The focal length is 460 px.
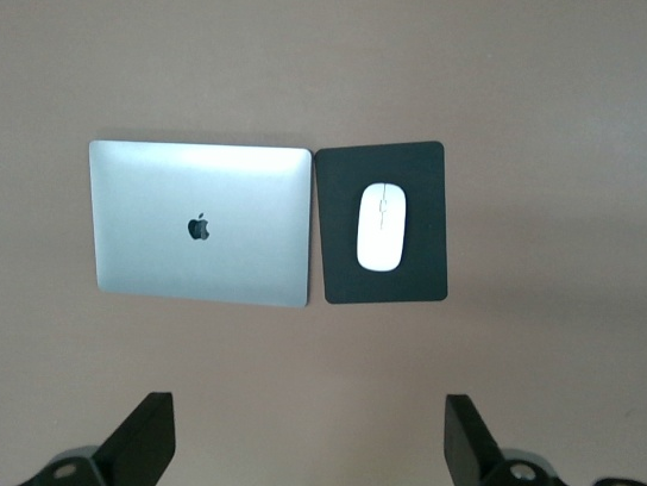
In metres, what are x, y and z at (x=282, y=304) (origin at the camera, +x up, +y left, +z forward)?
(-0.084, 0.056, 0.636)

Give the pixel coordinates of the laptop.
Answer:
(201, 222)

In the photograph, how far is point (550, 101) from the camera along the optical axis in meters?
0.549

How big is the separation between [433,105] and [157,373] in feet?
1.778

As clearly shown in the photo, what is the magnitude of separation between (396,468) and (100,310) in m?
0.491

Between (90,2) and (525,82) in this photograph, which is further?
(90,2)

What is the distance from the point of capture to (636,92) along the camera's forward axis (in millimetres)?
534

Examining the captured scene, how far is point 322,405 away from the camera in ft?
2.176

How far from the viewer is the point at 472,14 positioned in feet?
1.782

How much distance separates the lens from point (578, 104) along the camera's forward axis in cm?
54.5

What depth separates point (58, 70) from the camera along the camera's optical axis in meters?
0.624

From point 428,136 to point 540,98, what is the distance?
0.140 meters

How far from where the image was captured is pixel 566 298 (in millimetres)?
589

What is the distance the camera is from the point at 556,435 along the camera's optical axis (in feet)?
2.050

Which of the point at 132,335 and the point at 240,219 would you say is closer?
the point at 240,219

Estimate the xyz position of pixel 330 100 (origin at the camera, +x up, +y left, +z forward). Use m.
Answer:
(0.180, -0.009, 0.584)

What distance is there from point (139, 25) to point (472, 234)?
1.666ft

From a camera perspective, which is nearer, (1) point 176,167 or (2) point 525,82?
(2) point 525,82
